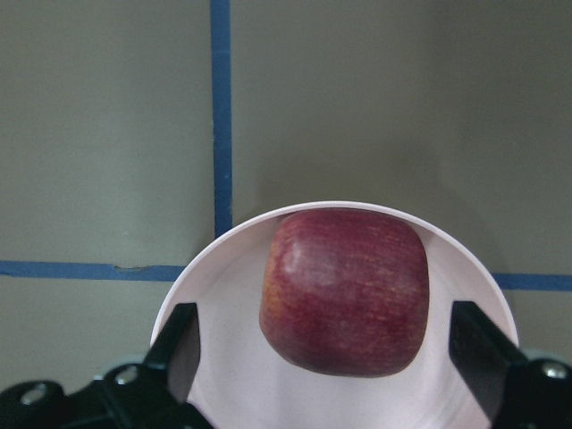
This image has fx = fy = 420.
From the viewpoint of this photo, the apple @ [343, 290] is 0.155 m away.
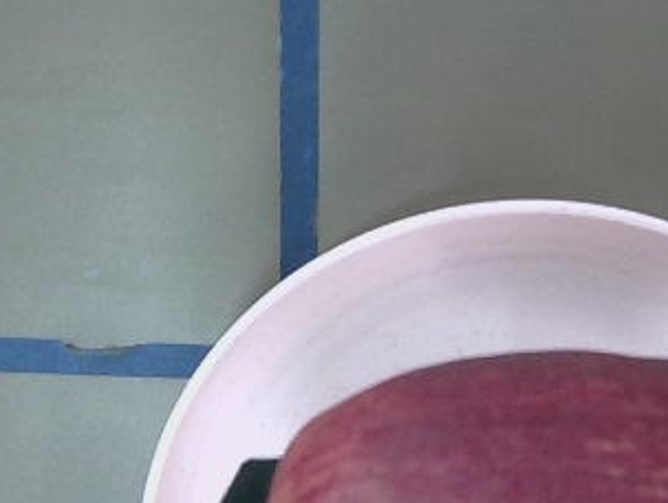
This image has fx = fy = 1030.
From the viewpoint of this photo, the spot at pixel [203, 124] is 0.268 m away.
